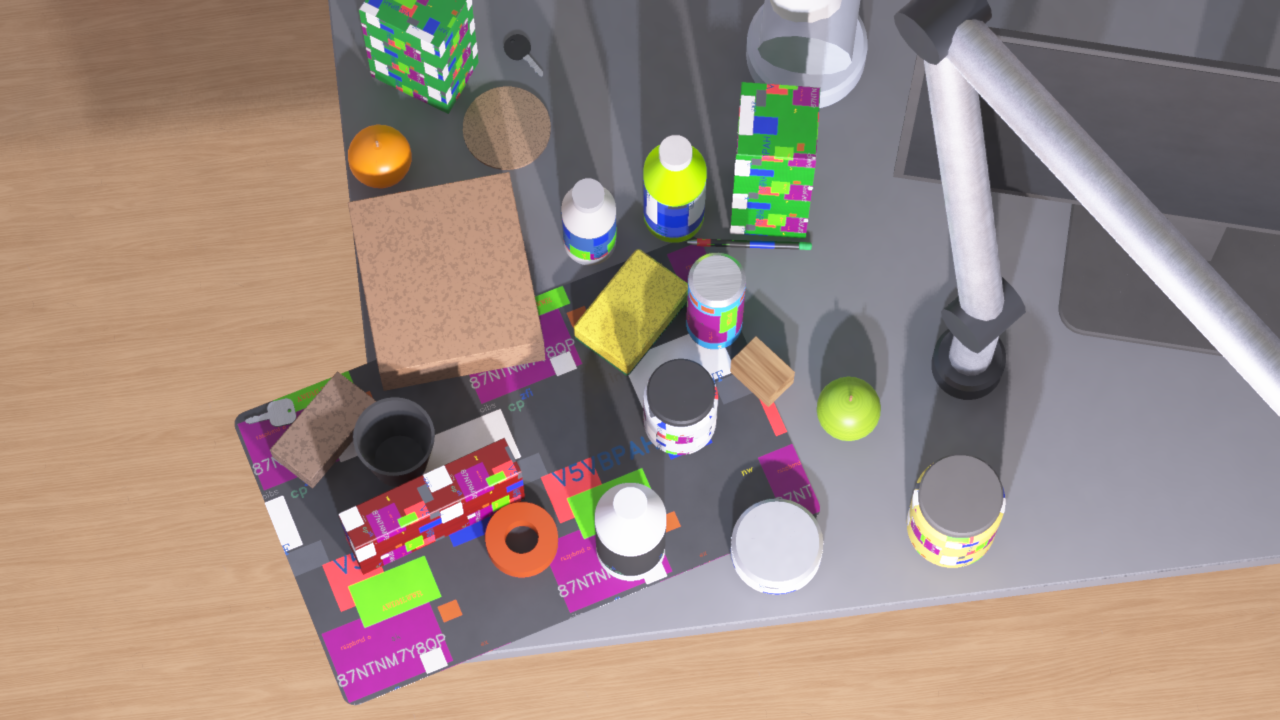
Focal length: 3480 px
[request] Compute the depth of the point at <681, 27> in camera coordinates.
[reply] about 341 cm
[request] If I'm looking through this camera, how far away is the coaster at <506, 128>?
[reply] about 337 cm
[request] I'd like the distance from the camera to the box at <775, 159>.
[reply] about 315 cm
[request] Range to the sponge at <632, 312>?
[reply] about 329 cm
[request] Can you tell how far the bottle at <674, 190> is from the camera?
[reply] about 322 cm
[request] What's the depth to the point at <278, 261>?
[reply] about 422 cm
[request] Are the camera and the point at <719, 269> separated by more than 500 cm?
[reply] no
[request] Not the pixel distance, the real one: how far is the box at <775, 159> from the bottle at <674, 190>?
[reply] about 12 cm
